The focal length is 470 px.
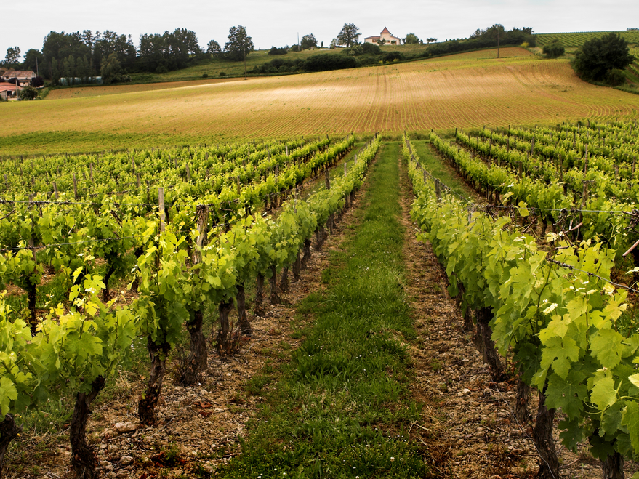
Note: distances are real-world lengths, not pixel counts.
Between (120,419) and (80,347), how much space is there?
143cm

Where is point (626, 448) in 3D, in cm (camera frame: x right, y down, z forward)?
(177, 121, 273)

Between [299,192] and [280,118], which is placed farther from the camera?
[280,118]

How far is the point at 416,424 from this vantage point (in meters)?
4.47

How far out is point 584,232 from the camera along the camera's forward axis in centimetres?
909

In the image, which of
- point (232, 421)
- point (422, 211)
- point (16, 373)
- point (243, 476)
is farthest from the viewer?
point (422, 211)

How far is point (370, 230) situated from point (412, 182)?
6139 millimetres

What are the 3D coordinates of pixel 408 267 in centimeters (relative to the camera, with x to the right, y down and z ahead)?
(176, 56, 927)

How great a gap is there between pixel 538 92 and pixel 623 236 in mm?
51024

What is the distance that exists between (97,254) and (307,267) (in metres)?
3.95

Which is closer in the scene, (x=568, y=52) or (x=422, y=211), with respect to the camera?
(x=422, y=211)

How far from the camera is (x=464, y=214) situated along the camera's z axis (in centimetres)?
695

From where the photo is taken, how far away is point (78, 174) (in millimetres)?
20155

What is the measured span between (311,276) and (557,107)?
44.5 m

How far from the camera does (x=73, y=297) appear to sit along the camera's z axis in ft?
12.5

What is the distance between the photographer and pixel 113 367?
4025mm

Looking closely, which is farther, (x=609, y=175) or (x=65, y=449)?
(x=609, y=175)

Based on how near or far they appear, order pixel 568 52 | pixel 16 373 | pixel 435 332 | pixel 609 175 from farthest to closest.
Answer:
pixel 568 52 > pixel 609 175 > pixel 435 332 > pixel 16 373

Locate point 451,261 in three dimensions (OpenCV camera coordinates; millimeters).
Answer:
(1626, 269, 5798)

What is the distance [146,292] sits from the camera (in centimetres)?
453

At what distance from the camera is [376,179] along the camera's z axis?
2076 cm

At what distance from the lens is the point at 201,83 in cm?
7934

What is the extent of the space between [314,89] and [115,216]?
188 ft
